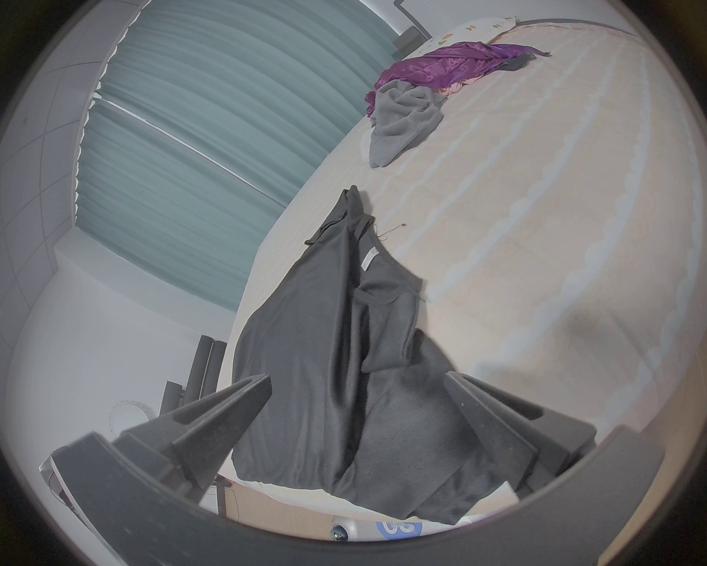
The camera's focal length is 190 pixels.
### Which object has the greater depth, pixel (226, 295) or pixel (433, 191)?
pixel (226, 295)

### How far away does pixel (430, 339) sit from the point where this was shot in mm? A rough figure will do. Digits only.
149

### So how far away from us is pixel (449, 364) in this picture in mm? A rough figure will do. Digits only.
127

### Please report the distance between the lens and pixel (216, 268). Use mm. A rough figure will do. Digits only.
1832

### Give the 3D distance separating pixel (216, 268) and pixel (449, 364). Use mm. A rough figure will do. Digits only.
2338

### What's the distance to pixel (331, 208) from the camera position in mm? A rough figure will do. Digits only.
475

